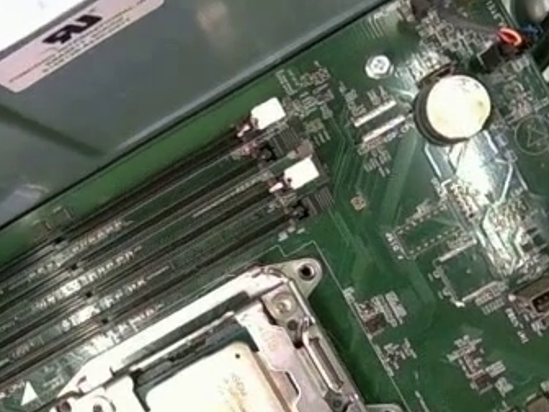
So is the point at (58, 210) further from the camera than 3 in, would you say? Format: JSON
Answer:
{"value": true}
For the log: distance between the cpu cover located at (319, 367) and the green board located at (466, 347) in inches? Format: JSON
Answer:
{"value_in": 2.0}
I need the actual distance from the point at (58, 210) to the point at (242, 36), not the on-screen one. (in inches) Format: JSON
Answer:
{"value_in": 3.5}
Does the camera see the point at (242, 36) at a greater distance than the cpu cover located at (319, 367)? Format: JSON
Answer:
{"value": false}
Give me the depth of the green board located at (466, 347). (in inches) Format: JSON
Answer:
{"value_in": 8.6}
